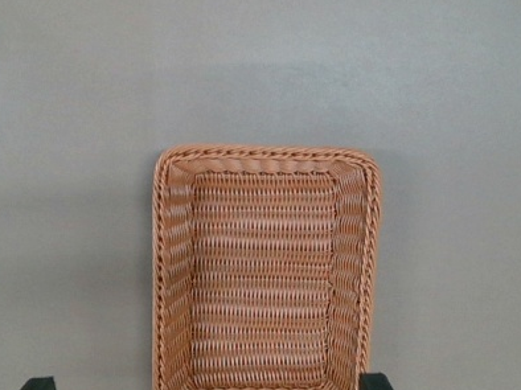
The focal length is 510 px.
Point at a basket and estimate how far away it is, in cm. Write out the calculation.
Location: (267, 229)
Endpoints: (155, 292), (372, 292)
Span in the image = 372 - 155 = 217 px
Actual span: about 23.8 cm
Depth = focal length * actual span / span in the image = 510 * 23.8 / 217 = 55.9 cm
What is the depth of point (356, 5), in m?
0.573
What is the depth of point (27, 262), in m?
0.623
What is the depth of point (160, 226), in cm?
56.1
